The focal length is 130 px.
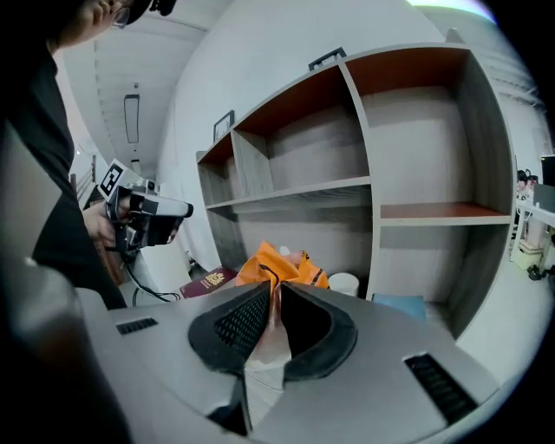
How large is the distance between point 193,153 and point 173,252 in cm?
80.5

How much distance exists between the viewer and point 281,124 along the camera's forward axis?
0.346m

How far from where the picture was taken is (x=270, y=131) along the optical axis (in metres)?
0.382

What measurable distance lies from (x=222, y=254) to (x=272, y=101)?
0.642 meters

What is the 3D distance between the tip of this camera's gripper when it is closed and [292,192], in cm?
18.7

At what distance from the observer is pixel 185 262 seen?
1.470 m

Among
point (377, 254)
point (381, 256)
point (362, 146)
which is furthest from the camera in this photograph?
point (381, 256)

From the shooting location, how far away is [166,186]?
1092 mm

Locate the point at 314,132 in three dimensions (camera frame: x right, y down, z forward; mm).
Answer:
(100, -238, 313)

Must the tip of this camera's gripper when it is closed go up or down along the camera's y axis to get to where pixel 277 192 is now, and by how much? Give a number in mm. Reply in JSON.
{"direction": "up", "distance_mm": 112}

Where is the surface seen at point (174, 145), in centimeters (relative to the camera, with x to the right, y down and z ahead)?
(-121.5, -87.7, 118.7)

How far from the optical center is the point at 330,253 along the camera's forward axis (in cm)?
37.6

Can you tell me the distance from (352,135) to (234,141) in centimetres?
31.0

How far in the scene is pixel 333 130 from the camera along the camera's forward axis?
28.2 cm

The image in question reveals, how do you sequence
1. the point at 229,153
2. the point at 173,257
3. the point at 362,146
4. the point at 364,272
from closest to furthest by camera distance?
the point at 362,146, the point at 364,272, the point at 229,153, the point at 173,257

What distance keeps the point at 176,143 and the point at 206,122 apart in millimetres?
883

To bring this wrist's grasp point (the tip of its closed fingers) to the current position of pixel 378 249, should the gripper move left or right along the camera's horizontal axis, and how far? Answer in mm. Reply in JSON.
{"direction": "right", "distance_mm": 170}

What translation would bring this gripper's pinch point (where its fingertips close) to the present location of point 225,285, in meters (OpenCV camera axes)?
(-0.191, 0.200, 0.344)

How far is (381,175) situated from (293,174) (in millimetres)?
241

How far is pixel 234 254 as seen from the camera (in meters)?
0.667

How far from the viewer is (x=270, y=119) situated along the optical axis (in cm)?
30.7

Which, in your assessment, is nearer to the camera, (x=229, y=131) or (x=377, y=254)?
(x=377, y=254)

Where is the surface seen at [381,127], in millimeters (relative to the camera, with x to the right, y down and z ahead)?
(235, -208, 211)

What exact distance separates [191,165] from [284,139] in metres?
0.918

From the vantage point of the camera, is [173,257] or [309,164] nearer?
[309,164]

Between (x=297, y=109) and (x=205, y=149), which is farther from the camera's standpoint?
(x=205, y=149)

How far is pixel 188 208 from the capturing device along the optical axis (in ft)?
0.617
